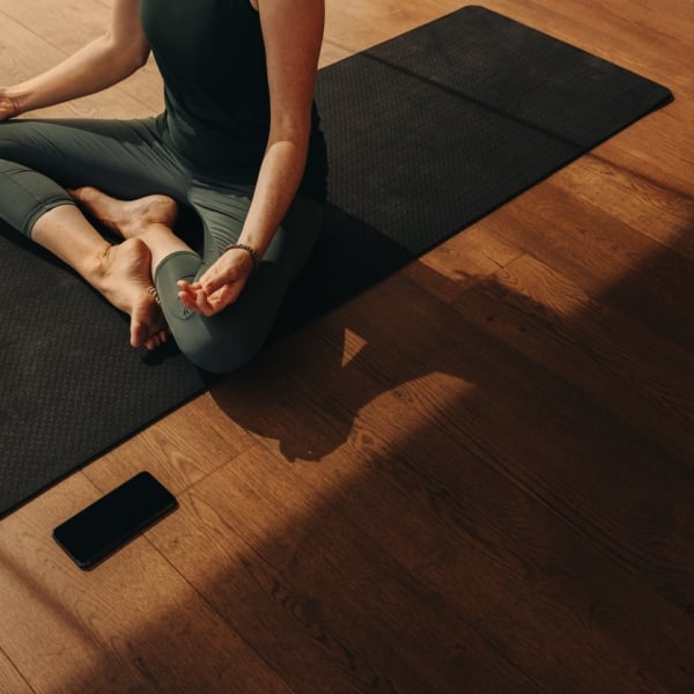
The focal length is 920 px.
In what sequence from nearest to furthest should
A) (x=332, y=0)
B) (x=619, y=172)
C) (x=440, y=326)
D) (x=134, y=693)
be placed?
(x=134, y=693) < (x=440, y=326) < (x=619, y=172) < (x=332, y=0)

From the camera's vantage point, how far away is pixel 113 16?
2059mm

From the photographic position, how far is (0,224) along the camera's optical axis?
2.21m

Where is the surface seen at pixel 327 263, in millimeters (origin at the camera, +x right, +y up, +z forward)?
(-44, 194, 2135)

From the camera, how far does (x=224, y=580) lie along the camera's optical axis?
1.55m

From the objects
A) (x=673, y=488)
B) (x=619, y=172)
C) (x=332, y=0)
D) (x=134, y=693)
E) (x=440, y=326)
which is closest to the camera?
(x=134, y=693)

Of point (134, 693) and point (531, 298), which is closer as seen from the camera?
point (134, 693)

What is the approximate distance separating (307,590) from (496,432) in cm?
50

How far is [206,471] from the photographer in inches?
67.6

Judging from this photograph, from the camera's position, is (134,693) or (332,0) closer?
(134,693)

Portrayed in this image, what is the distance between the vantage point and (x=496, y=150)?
98.4 inches

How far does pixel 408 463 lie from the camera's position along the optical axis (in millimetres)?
1733

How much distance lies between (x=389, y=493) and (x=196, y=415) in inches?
16.5

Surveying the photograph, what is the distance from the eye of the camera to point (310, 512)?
165 centimetres

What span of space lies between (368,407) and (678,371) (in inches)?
25.8

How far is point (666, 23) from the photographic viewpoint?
122 inches

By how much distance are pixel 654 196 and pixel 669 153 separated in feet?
0.73

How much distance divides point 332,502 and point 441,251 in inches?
30.5

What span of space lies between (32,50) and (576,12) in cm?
180

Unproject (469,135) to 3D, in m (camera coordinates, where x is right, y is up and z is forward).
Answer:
(0.34, 0.58, 2.55)

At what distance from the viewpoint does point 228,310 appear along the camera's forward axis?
1.76 metres

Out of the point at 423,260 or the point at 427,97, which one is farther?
the point at 427,97

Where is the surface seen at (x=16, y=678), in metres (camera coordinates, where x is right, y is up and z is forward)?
(-0.51, -0.51, 1.43)
